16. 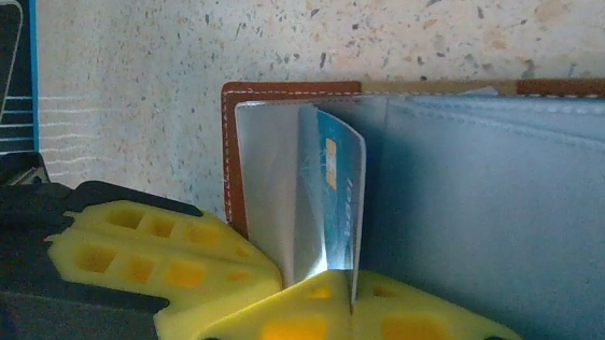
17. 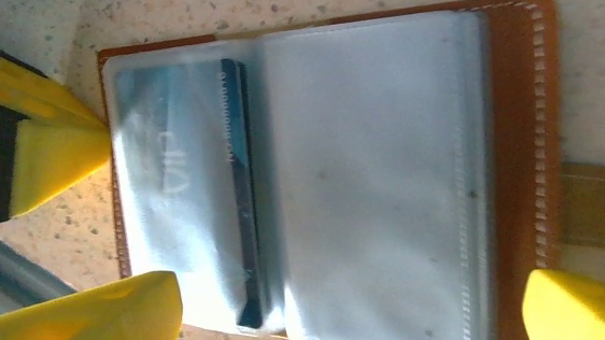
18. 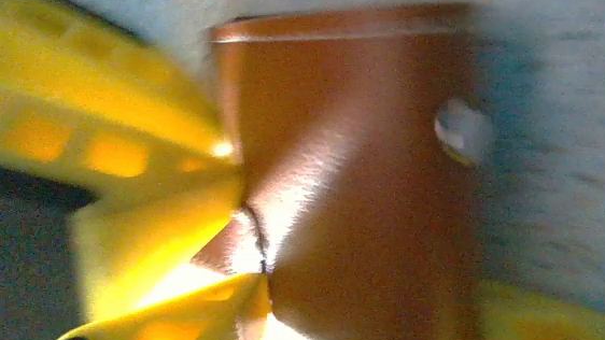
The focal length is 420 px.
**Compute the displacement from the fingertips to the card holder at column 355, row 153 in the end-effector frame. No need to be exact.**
0.00 m right / 0.03 m up / 0.00 m forward

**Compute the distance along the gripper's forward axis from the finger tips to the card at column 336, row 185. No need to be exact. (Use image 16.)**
0.02 m

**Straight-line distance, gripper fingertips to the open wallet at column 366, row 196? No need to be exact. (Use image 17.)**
0.03 m

